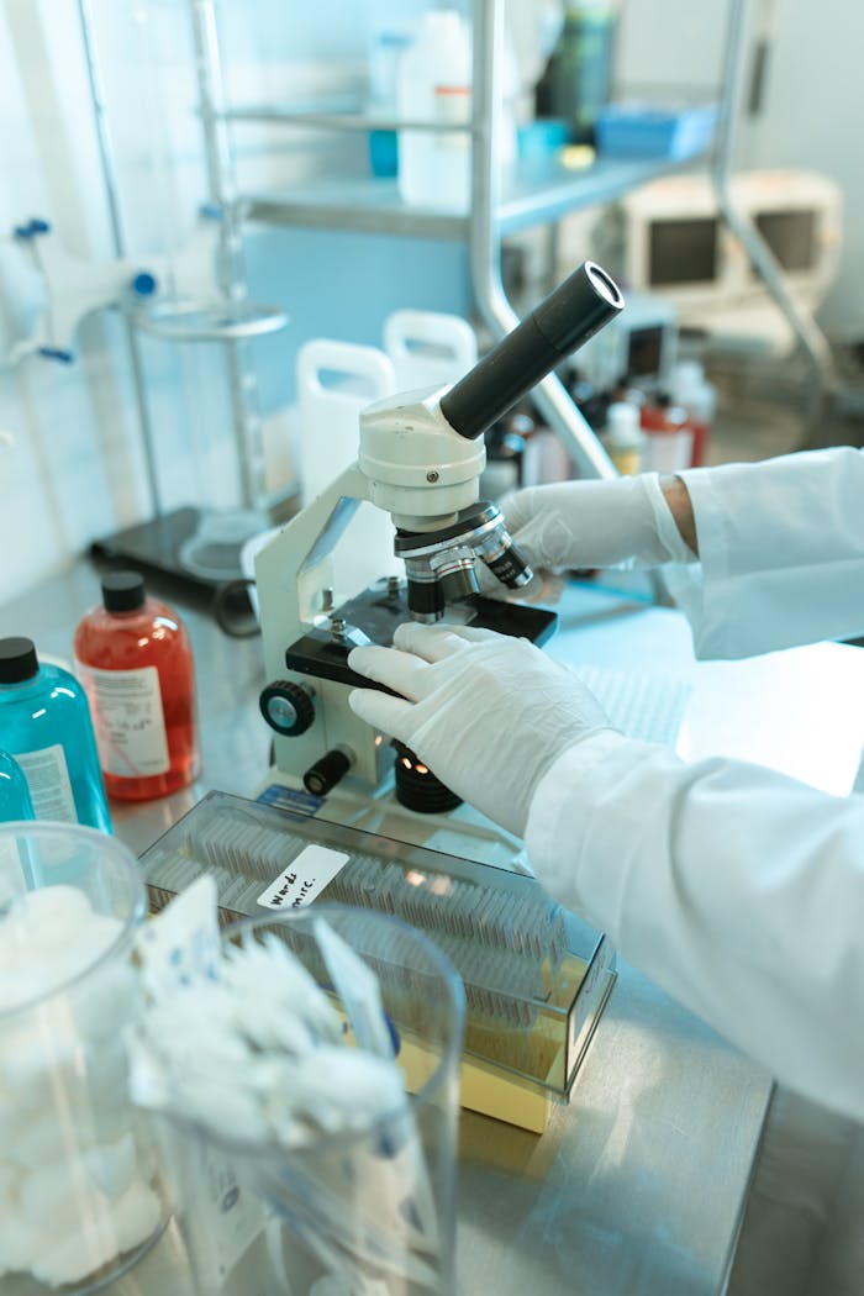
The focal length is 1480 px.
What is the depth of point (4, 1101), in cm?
67.0
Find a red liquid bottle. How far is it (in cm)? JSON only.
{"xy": [138, 691], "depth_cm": 93.2}
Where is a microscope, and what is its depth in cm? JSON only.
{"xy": [431, 584], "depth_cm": 85.7}
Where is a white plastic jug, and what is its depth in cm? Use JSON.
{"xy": [338, 444], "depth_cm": 118.1}
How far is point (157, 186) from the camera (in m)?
1.265
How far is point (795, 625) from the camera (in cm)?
102.4
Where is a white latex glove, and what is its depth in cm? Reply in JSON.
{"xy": [478, 710], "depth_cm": 80.8}
